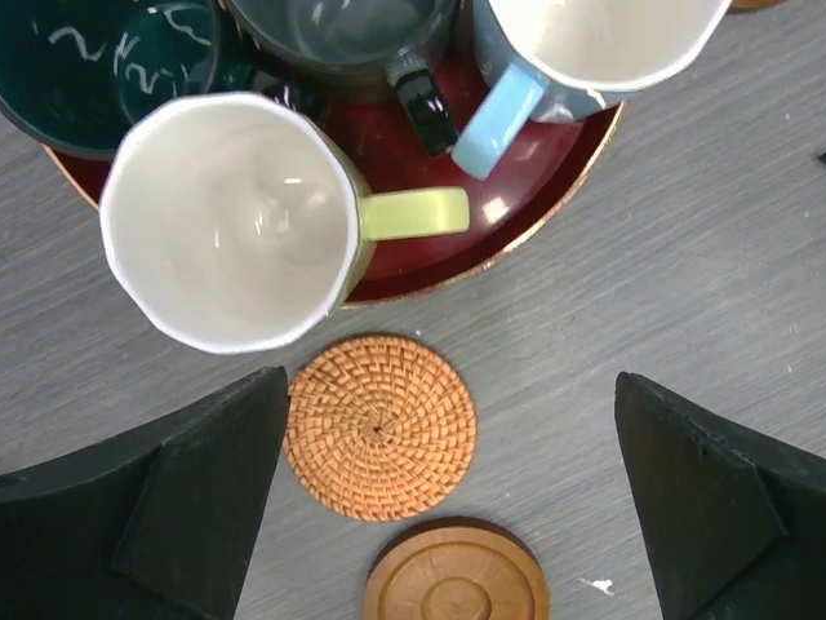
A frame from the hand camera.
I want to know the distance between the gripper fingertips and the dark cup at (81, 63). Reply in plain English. 219 millimetres in a straight line.
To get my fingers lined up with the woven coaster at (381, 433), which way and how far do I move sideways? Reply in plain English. My estimate is 41 millimetres left.
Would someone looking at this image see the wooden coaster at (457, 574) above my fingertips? No.
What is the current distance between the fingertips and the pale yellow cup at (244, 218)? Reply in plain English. Something like 165 millimetres.
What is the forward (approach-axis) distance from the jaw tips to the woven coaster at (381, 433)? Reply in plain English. 65 millimetres or so.
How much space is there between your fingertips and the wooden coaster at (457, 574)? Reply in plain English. About 219 millimetres from the wooden coaster at (457, 574).
